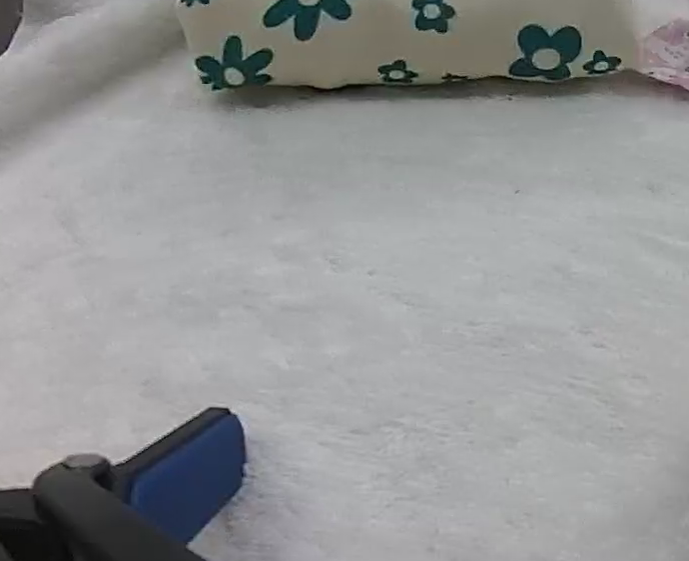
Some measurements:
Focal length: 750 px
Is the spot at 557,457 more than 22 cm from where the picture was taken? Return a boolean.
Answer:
false
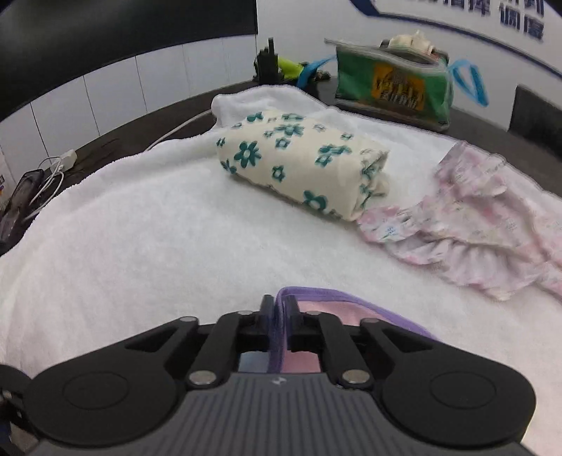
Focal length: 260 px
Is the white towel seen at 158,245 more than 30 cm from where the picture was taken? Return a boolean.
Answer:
false
